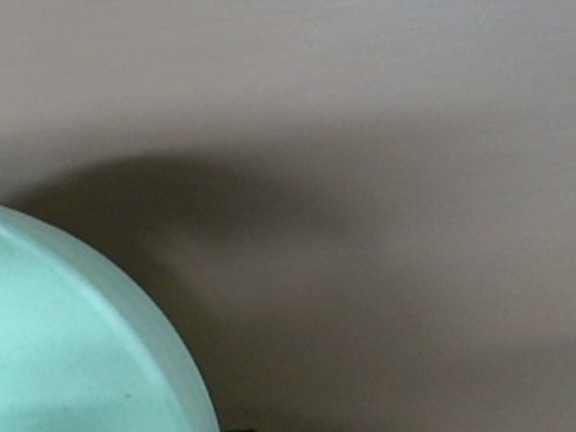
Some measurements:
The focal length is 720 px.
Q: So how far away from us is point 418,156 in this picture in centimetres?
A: 16.9cm or so.
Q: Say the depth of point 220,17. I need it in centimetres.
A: Roughly 16.5cm from the viewpoint.
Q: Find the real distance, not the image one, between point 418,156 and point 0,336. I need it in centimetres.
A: Best guess: 10.9cm.
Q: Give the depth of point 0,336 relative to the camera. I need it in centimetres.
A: That's 17.2cm.
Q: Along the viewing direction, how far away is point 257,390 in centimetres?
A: 18.5cm or so.
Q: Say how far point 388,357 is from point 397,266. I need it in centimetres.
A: Approximately 2.4cm.
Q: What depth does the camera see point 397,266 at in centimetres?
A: Depth: 17.5cm.
